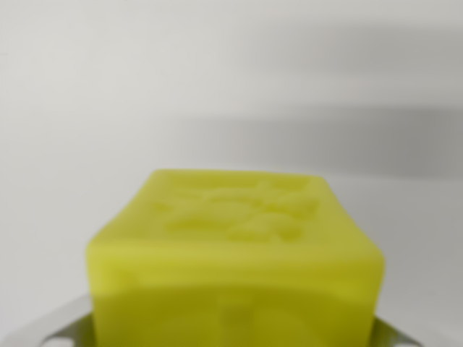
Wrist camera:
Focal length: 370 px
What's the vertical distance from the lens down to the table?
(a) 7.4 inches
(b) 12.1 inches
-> (b)
